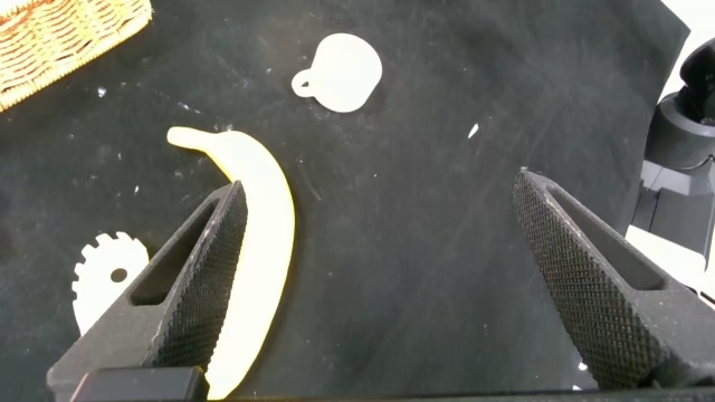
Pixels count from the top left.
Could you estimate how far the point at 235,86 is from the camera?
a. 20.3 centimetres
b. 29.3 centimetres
b
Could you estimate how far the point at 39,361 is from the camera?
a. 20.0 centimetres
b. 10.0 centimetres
a
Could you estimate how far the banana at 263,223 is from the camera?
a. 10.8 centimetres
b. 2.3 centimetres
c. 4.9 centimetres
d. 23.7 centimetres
d
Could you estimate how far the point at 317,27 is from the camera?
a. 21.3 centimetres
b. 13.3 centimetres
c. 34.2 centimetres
c
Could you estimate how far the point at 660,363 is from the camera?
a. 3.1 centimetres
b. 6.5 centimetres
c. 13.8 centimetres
b
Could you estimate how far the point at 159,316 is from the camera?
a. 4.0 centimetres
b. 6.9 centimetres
b
